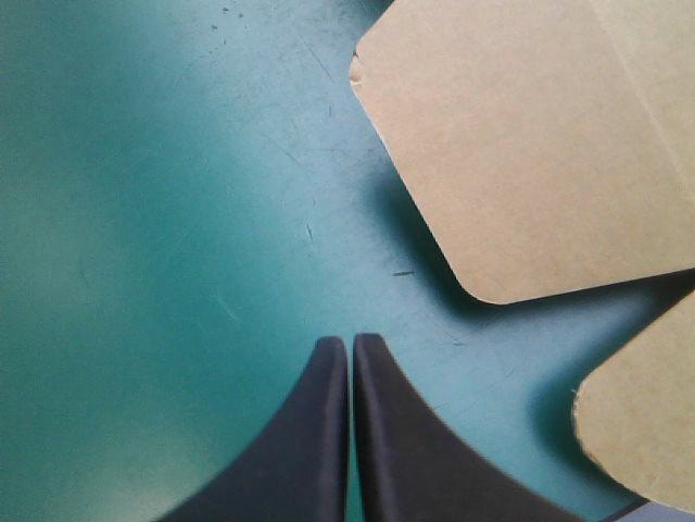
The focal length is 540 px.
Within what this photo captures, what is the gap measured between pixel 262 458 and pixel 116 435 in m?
0.19

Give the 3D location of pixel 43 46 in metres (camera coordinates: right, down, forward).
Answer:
(-0.164, -0.103, 0.298)

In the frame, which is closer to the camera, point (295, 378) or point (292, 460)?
point (292, 460)

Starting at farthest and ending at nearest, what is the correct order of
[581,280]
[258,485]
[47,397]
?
[47,397], [581,280], [258,485]

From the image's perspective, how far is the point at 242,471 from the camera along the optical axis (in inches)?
2.74

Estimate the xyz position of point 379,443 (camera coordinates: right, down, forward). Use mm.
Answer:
(5, 29, 76)

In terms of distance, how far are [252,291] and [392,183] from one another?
0.281ft

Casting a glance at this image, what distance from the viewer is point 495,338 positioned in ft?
0.78

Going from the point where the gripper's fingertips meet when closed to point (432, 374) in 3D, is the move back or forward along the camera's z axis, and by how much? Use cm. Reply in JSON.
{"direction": "forward", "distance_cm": 11.5}

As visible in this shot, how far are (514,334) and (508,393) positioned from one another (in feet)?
0.08

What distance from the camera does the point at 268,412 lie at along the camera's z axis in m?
0.23

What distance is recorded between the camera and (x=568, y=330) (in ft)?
0.78

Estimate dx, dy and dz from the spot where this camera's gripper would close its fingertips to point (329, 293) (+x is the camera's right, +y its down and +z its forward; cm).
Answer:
(-0.8, -0.4, 12.9)

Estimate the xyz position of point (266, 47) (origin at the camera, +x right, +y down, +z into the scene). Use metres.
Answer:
(-0.041, -0.101, 0.292)

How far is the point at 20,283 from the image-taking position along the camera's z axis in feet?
0.84

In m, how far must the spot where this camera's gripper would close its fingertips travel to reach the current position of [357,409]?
0.02

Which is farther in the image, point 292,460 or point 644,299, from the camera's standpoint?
point 644,299

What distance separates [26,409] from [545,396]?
0.23 meters

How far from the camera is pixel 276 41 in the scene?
0.29 meters

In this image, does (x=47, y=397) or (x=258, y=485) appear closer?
(x=258, y=485)

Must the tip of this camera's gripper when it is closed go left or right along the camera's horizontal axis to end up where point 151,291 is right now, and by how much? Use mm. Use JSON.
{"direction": "left", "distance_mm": 91}

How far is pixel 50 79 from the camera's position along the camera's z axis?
0.956ft

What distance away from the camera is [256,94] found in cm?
28.3

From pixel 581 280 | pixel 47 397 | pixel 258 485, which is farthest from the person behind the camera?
pixel 47 397

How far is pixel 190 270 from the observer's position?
25.5 centimetres

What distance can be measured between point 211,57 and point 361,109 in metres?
0.09

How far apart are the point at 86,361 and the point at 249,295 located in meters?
0.08
